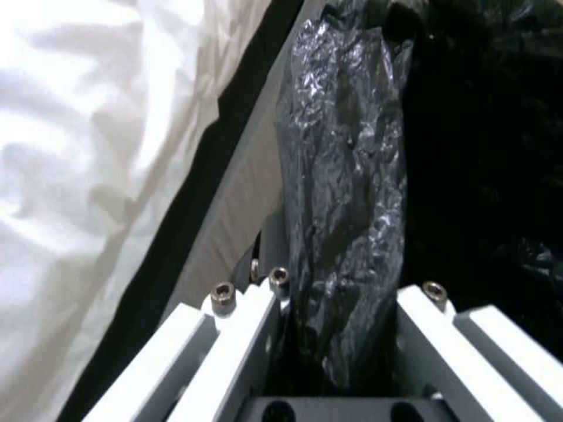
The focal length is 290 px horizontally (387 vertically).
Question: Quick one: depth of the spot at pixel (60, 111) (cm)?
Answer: 23.4

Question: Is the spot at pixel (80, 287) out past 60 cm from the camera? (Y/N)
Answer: N

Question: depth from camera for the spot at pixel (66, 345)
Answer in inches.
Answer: 10.2

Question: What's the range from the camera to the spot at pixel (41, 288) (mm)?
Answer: 228

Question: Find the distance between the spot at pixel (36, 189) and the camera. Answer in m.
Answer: 0.222

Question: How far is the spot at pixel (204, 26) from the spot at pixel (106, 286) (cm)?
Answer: 25.9

